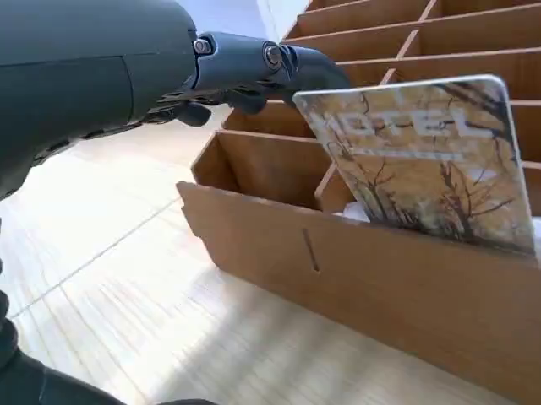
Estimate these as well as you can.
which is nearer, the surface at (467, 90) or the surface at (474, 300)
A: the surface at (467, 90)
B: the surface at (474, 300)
A
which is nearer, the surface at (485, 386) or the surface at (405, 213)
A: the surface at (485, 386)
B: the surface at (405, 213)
B
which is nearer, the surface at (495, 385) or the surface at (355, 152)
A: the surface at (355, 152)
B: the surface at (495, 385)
A
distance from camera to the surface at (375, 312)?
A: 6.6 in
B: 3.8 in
A
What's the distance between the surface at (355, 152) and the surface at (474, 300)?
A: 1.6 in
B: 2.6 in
B
